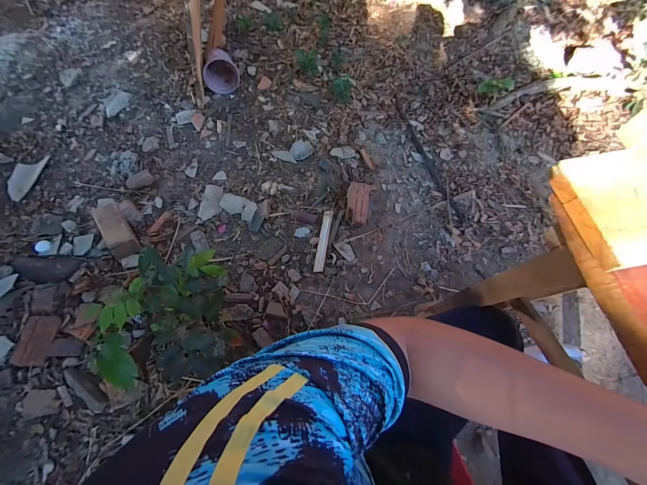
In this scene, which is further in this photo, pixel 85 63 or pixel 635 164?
pixel 85 63

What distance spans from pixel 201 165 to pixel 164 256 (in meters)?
0.467

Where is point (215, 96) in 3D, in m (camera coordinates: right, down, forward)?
(-0.560, -0.757, 1.488)

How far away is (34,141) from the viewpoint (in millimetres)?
1342

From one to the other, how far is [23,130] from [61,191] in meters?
0.422

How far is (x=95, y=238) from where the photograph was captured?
3.867 feet

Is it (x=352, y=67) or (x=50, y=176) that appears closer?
(x=50, y=176)

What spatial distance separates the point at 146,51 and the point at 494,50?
198.2 cm

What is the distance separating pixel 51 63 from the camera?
59.82 inches

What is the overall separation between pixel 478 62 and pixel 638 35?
105.7 centimetres

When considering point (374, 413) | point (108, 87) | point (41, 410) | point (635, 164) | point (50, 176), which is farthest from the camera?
point (108, 87)

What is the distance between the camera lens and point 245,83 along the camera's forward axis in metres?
1.522

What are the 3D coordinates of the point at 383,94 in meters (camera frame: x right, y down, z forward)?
(0.323, -0.799, 1.546)

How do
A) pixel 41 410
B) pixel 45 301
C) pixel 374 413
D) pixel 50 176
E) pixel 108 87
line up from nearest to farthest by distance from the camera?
pixel 374 413, pixel 41 410, pixel 45 301, pixel 50 176, pixel 108 87

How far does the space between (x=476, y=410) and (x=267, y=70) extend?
1.768 metres

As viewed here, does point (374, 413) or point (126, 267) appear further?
point (126, 267)

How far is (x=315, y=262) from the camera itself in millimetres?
1194

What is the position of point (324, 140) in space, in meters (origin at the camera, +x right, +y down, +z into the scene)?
(0.003, -0.504, 1.421)

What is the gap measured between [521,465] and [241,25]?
217.5 cm

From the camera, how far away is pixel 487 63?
5.342 ft

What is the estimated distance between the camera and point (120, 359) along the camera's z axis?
847mm

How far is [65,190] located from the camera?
4.152ft

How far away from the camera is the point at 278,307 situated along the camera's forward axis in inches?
44.01
